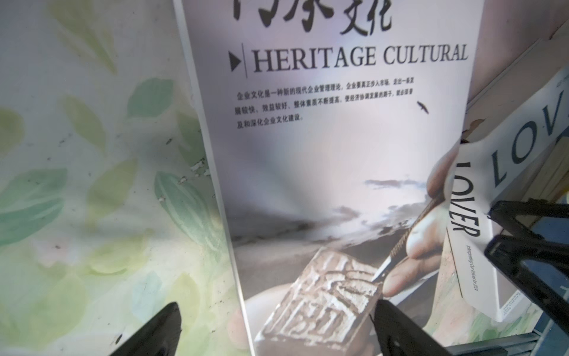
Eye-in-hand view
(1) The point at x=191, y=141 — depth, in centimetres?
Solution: Approx. 11.7 cm
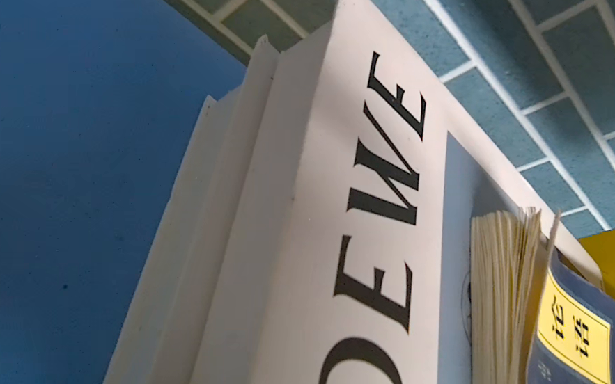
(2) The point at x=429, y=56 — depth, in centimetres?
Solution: Approx. 30.7 cm
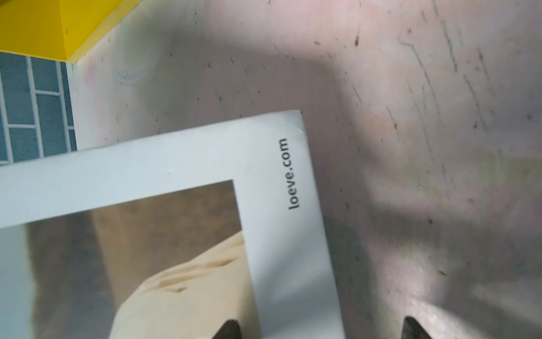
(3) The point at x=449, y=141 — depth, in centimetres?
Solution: Approx. 8.6 cm
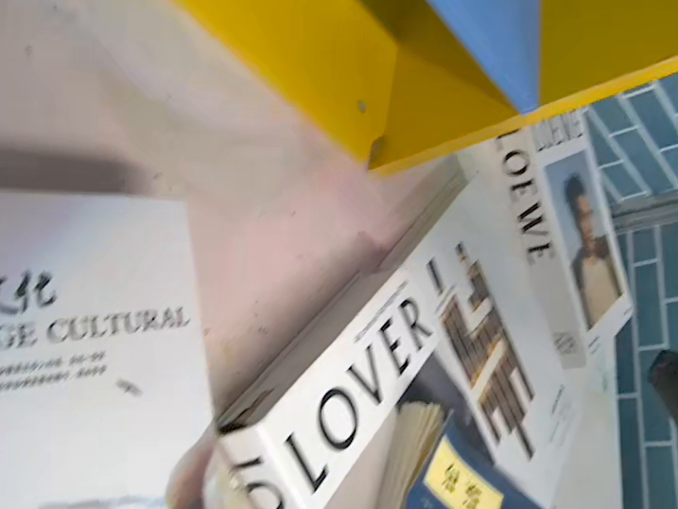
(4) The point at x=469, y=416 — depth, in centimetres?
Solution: Approx. 47.6 cm
